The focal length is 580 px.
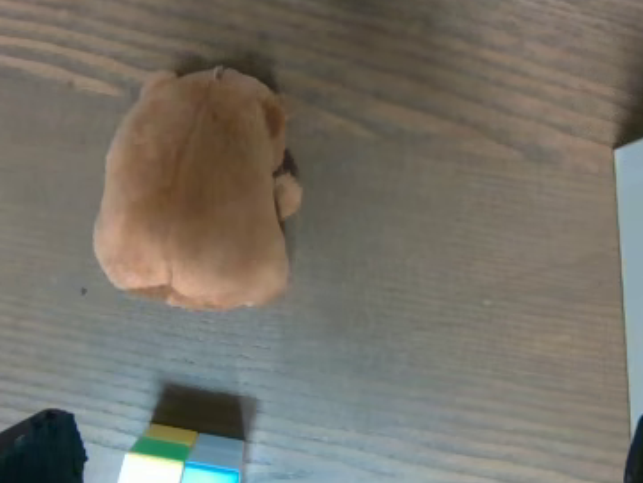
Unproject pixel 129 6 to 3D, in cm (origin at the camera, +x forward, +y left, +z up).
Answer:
(31.5, 10.3, 12.7)

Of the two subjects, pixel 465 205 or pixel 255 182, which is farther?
pixel 465 205

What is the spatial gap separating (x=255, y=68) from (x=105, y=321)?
0.511ft

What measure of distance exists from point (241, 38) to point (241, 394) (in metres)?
0.19

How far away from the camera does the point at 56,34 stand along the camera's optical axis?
0.31m

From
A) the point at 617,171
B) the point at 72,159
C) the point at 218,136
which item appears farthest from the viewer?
the point at 617,171

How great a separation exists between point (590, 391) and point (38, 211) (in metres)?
0.32

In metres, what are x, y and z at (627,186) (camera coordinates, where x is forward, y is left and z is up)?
(0.319, -0.174, 0.031)

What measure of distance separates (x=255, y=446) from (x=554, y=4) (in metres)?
0.30

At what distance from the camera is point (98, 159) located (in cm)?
30.8

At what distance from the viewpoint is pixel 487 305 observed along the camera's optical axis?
1.050ft

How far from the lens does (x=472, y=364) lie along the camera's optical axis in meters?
0.32

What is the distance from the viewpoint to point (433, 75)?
0.33 meters

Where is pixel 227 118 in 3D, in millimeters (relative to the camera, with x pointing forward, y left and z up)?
(238, 38, 50)

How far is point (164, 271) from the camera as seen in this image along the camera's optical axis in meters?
0.24

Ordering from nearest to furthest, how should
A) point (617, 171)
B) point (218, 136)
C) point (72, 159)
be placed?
point (218, 136)
point (72, 159)
point (617, 171)

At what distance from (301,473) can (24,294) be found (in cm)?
17.0

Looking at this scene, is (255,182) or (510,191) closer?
(255,182)

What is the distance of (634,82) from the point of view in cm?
33.6

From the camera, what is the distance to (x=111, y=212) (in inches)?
9.35

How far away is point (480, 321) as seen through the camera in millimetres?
319

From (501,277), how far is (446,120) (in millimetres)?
94
